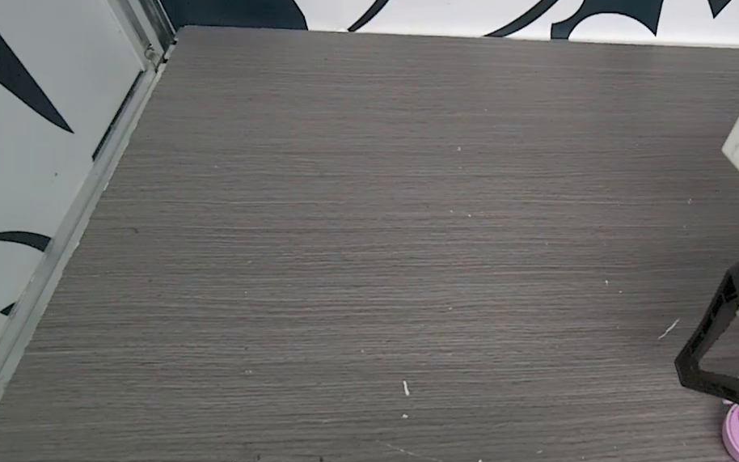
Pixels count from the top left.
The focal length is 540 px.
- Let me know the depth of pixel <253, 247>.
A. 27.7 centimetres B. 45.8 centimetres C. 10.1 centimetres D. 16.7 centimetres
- B
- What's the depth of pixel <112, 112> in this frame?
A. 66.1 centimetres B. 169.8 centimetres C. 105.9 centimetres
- A
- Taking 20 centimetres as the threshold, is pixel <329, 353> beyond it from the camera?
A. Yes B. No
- A
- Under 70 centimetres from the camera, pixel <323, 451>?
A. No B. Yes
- B
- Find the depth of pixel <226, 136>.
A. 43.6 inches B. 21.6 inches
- B
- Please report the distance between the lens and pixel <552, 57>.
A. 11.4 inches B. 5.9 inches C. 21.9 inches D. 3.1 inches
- C
